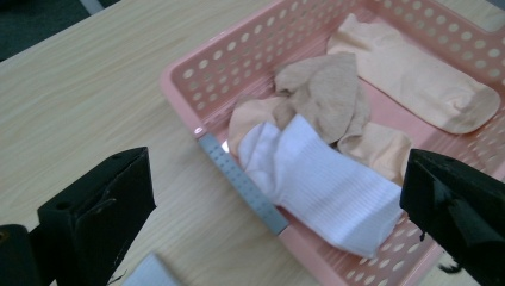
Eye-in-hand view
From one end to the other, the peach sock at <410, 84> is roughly 0.176 meters.
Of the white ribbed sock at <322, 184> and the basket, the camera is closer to the white ribbed sock.
